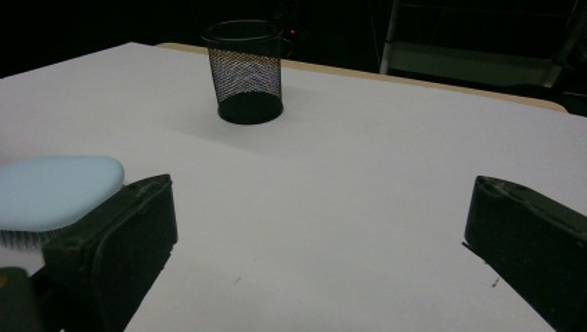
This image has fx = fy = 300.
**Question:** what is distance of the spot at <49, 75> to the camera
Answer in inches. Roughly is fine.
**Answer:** 19 inches

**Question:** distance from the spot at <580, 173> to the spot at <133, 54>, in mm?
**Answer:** 681 millimetres

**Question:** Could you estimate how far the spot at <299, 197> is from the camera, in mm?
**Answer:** 255 millimetres

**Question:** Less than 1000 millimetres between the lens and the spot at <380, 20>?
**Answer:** no

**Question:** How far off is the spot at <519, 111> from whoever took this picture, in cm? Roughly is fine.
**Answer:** 39 centimetres

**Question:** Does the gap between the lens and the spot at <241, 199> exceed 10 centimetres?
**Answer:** yes

